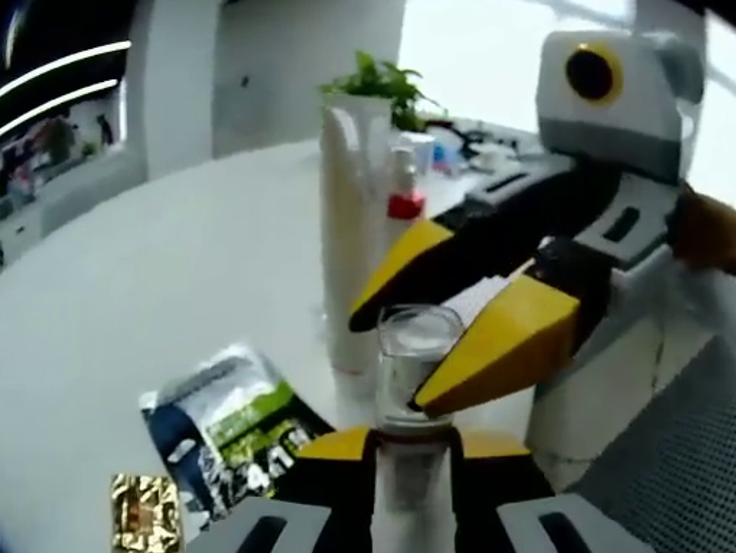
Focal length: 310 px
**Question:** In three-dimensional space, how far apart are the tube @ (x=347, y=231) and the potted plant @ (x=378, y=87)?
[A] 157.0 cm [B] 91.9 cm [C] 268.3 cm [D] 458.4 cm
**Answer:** B

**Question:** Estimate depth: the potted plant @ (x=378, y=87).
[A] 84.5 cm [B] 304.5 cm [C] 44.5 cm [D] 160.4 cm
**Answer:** A

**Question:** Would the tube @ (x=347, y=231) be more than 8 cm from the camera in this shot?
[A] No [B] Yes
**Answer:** B

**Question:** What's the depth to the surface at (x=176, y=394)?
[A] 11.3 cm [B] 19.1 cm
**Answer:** B

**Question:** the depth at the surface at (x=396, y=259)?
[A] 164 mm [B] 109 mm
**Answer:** B

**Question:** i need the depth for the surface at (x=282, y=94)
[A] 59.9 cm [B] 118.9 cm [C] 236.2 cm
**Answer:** C

